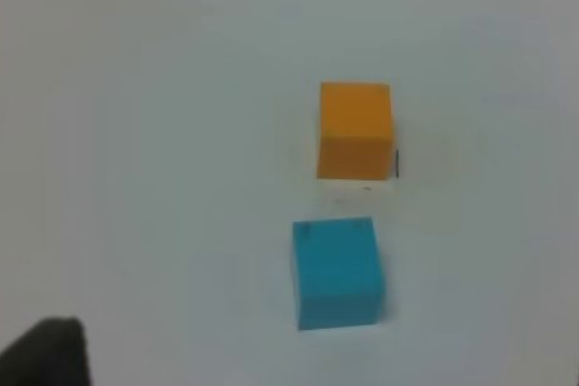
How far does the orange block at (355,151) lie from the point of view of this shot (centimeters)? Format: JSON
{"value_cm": 41.5}
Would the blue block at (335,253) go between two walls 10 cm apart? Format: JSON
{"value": true}
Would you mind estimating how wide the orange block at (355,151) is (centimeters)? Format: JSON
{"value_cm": 3.9}
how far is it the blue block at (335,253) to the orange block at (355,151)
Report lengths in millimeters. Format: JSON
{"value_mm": 73}
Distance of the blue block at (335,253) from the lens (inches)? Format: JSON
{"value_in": 14.3}
